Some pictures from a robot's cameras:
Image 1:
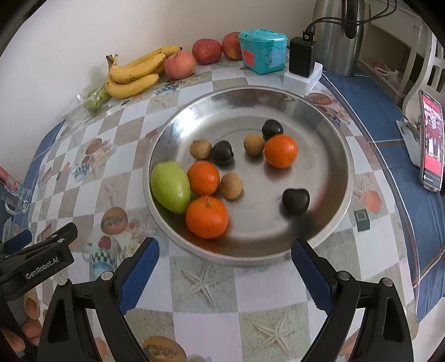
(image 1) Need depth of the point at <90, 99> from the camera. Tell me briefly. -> That's 13.1 inches.
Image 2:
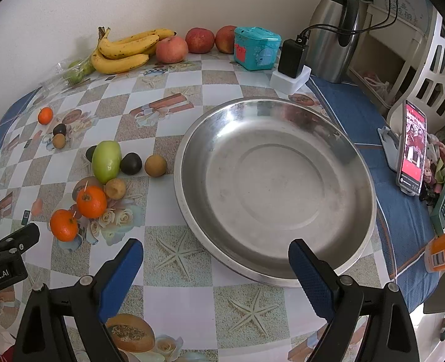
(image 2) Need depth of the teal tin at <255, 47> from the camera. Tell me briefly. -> Looks like 11.7 inches.
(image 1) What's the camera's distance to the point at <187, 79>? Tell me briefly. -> Approximately 13.1 inches.
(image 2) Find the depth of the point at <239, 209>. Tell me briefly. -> Somewhere near 7.6 inches.
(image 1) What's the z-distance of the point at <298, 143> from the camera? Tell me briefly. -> 8.0 inches, roughly.
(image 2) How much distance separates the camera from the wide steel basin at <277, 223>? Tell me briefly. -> About 7.4 inches.
